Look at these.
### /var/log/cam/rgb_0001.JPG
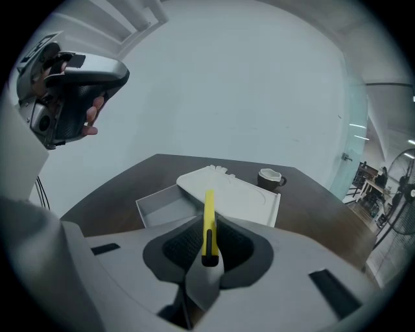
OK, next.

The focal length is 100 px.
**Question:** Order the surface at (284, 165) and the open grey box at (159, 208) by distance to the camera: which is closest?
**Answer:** the open grey box at (159, 208)

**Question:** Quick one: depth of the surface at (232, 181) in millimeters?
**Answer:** 292 mm

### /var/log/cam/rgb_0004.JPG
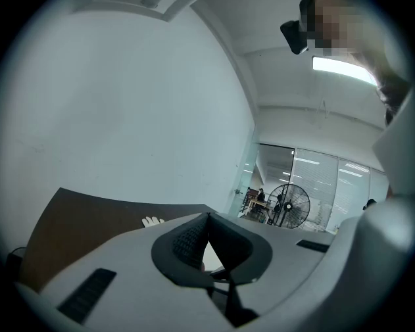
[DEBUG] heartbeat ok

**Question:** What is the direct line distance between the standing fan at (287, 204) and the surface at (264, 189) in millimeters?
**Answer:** 1145 mm

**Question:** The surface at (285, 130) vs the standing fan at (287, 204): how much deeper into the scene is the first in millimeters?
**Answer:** 715 mm

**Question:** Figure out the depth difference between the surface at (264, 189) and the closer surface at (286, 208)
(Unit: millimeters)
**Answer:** 1134 mm

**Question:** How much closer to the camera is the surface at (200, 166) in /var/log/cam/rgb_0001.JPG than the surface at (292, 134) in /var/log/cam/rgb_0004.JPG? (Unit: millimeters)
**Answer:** 1515 mm

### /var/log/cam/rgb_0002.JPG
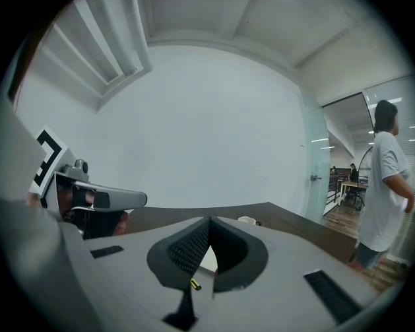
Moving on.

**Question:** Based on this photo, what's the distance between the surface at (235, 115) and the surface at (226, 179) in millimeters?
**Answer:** 607 mm

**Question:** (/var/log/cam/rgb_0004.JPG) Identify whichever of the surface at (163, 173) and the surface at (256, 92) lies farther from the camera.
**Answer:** the surface at (256, 92)

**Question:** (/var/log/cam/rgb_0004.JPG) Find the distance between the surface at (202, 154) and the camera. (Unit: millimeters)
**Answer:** 987 mm

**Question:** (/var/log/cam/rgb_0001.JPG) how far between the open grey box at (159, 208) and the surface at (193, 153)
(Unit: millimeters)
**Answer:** 594 mm

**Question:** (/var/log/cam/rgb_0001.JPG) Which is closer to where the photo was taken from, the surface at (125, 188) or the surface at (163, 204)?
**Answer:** the surface at (163, 204)

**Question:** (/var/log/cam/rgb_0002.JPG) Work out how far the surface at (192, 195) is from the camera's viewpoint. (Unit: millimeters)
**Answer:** 816 mm

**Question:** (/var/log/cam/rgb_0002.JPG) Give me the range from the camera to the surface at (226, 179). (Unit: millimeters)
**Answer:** 863 mm

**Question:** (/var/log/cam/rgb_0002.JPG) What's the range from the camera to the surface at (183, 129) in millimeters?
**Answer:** 792 mm

